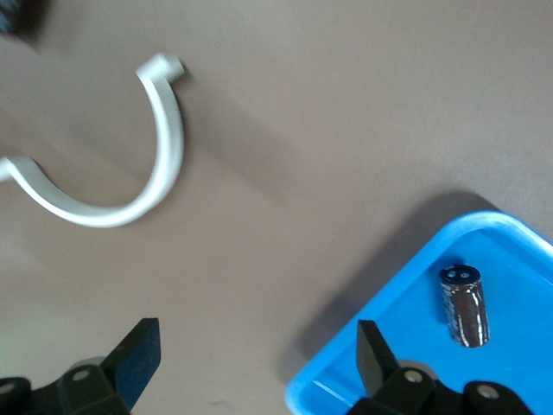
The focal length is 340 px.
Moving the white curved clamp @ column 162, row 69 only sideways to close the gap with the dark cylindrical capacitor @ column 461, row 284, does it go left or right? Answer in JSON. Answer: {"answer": "right"}
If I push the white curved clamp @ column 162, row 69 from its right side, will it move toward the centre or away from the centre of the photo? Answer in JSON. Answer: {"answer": "away from the centre"}
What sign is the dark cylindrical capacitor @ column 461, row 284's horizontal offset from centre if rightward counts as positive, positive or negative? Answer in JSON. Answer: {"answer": "positive"}
